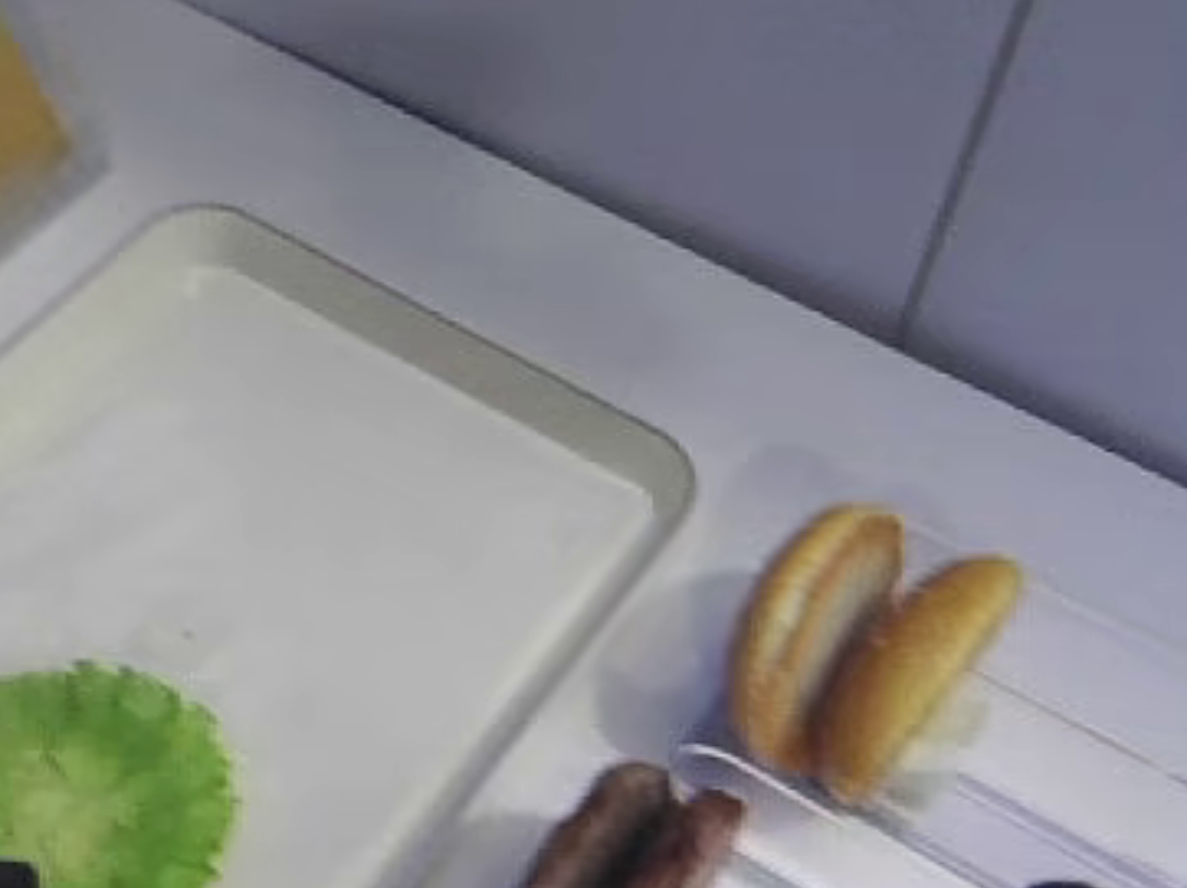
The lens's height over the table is 49.5 cm.
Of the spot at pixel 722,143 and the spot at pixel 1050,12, the spot at pixel 1050,12 is higher.
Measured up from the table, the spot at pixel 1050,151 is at 12.0 cm.
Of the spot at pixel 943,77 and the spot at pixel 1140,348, the spot at pixel 1140,348 is lower.
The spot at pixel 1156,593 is 0.0 cm above the table.
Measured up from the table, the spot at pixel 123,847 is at 1.8 cm.
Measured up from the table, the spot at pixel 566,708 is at 0.0 cm.
